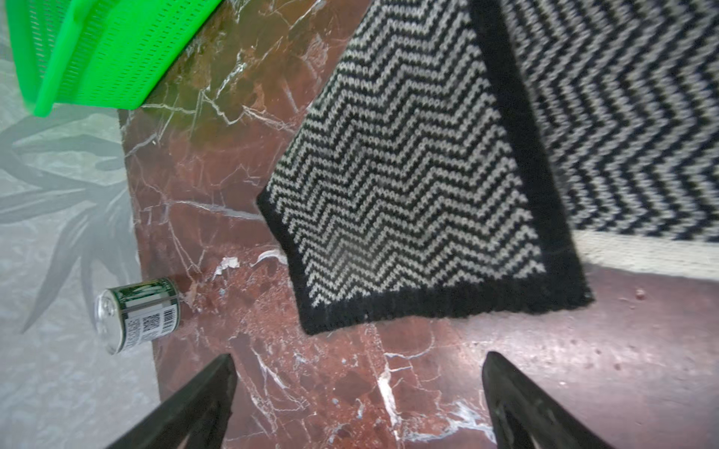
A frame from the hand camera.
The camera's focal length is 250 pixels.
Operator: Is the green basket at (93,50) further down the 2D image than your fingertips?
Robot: no
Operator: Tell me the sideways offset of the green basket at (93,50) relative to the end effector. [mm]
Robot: 258 mm to the left
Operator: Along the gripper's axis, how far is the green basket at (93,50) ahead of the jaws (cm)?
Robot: about 22.9 cm
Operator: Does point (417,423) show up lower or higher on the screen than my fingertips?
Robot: lower
